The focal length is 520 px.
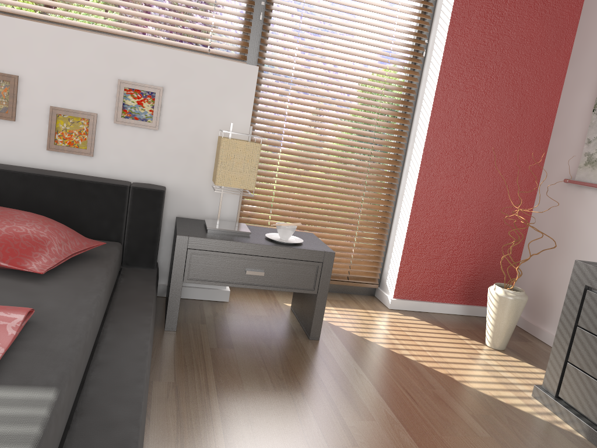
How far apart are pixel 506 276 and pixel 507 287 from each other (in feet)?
1.97

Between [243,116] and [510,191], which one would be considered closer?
[243,116]

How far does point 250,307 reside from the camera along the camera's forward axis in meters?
2.68

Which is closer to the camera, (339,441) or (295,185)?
(339,441)

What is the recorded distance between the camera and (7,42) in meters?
2.25

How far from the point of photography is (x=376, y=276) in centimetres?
320

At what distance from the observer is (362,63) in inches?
114

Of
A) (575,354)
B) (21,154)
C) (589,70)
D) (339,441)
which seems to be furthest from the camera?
(589,70)

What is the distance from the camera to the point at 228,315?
2516 millimetres

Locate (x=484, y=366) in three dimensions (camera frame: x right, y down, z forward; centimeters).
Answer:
(87, 67, 241)

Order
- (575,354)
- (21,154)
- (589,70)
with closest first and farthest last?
1. (575,354)
2. (21,154)
3. (589,70)

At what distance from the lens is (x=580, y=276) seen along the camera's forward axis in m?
2.03

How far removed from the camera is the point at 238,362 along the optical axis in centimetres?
203

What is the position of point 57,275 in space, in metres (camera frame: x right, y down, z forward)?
(-0.82, 0.17, 1.77)

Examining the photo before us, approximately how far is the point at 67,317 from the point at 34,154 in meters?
1.22

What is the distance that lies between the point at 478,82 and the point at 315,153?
0.99 metres

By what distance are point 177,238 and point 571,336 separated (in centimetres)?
163

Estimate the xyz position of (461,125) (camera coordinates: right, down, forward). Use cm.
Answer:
(92, -56, 293)

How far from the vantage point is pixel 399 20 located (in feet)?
9.74

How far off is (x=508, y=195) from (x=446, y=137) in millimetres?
551

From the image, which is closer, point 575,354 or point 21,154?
point 575,354

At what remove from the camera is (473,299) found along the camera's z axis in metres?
3.19

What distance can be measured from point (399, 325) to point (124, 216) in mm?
1521
